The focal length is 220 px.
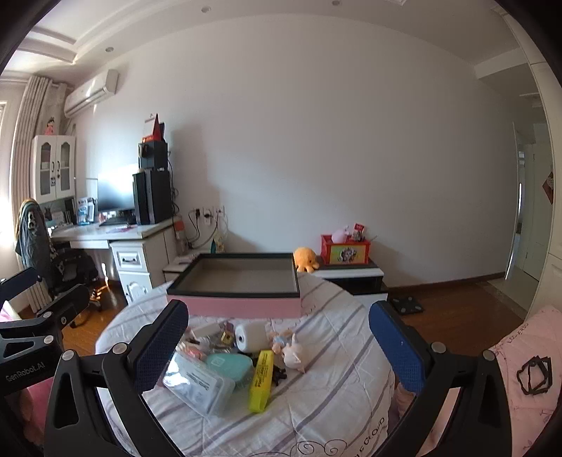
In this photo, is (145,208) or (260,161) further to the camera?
(260,161)

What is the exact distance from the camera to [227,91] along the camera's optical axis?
1349 millimetres

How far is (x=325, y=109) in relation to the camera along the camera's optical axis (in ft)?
4.510

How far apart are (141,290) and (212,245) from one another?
59.0cm

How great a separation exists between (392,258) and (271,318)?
158.0 cm

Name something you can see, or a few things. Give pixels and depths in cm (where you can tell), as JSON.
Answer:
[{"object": "clear floss case", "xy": [198, 381]}, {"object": "striped cloth", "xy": [337, 387], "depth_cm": 23.9}, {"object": "red toy box", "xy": [346, 248], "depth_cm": 141.9}, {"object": "teal case", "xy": [228, 366], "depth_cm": 25.7}, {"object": "white cylinder", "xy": [250, 336], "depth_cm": 30.1}, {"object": "yellow highlighter", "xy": [262, 374], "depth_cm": 25.2}]

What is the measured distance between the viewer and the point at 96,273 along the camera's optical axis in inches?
55.04

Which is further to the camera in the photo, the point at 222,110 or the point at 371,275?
the point at 222,110

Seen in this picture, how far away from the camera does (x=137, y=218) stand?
49.83 inches

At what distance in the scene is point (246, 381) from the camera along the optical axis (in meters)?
0.244

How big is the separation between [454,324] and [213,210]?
210.6 centimetres

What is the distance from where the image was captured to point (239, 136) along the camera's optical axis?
144.3 cm

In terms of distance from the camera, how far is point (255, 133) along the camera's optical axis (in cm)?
143.5

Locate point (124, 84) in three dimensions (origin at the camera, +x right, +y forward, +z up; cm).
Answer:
(-149.8, 128.7, 153.0)

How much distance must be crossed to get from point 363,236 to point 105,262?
2.558 meters

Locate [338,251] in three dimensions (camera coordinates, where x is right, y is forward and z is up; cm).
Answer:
(41.2, 142.6, -7.0)

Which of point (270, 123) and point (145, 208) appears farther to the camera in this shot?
point (270, 123)

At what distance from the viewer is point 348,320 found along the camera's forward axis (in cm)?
39.0
